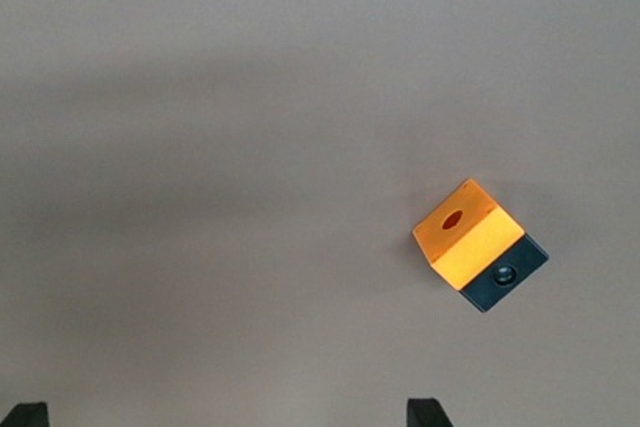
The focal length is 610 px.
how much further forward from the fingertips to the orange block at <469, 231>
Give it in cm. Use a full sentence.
The forward offset of the orange block at <469, 231> from the gripper's fingertips along the approach axis is 30.6 cm.

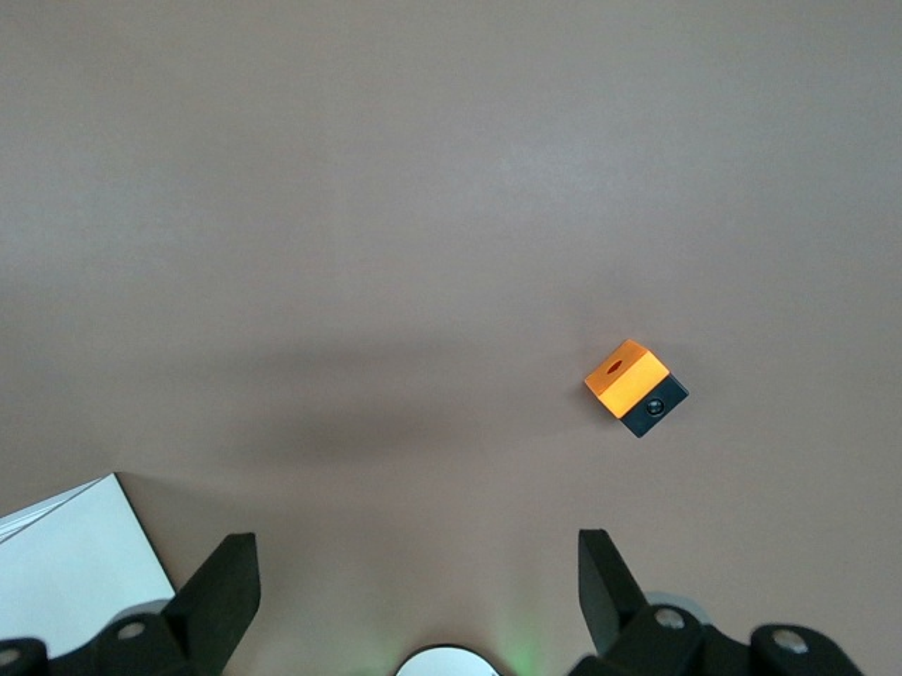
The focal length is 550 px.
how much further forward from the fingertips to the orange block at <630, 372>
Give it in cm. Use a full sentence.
The forward offset of the orange block at <630, 372> from the gripper's fingertips along the approach axis is 38.8 cm.

